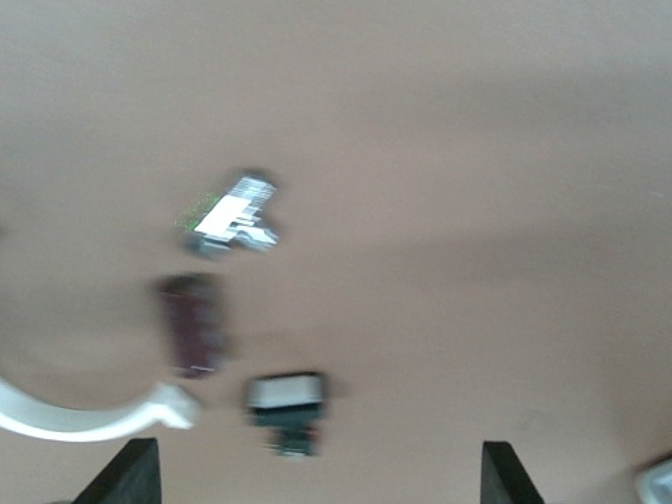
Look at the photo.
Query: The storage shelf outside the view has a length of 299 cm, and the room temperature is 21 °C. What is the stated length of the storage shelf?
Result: The stated length of the storage shelf is 299 cm.
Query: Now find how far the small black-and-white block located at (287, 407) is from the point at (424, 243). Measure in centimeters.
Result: Approximately 13.7 centimetres
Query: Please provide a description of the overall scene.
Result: Several small objects lie scattered on a plain, light brownish surface, and the image is noticeably blurred. They include a shiny silvery item, a dark reddish-brown item, and a dark item with a pale rectangular top. A curved white object enters from the left, and two dark gripper fingers are visible at the bottom edge.
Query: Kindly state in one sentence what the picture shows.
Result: The picture shows a blurred view from above a gripper of a few small objects on a plain beige-brown surface.
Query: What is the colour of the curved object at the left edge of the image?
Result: White
